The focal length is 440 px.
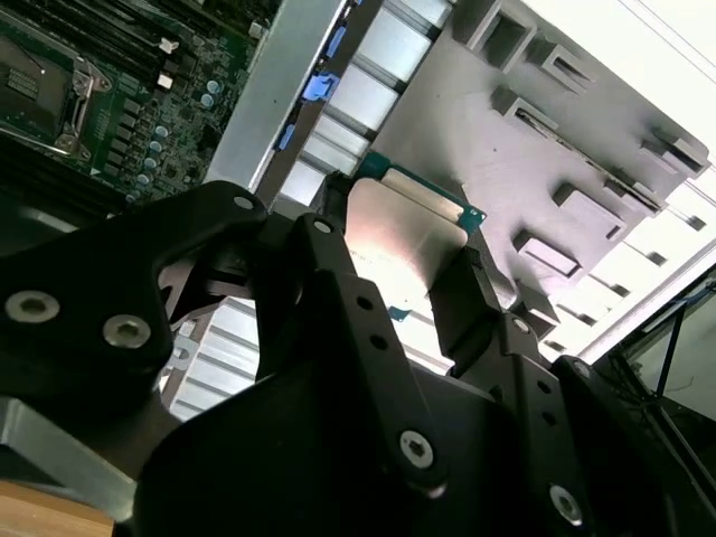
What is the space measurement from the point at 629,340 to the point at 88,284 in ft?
4.887

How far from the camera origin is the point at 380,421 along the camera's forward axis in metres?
0.064

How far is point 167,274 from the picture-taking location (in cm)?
8.6

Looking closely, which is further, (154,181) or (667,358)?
(667,358)

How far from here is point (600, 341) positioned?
0.425 m

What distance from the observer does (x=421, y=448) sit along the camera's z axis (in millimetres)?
65

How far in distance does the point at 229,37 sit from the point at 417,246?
0.689 feet

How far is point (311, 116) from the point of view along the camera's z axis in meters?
0.301

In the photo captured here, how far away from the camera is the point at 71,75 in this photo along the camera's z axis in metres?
0.286

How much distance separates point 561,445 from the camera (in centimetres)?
7.9

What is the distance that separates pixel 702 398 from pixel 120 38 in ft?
5.906

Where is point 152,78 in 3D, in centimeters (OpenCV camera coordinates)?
(-13.3, -12.2, 28.6)

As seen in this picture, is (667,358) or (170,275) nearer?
(170,275)

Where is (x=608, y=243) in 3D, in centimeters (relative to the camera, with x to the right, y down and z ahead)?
(20.6, -1.9, 36.0)

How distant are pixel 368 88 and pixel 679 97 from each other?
21.4cm

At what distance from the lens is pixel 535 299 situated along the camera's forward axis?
371 millimetres

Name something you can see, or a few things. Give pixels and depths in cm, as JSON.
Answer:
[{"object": "cpu", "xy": [405, 228], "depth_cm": 14.6}]

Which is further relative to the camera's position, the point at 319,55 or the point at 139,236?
the point at 319,55
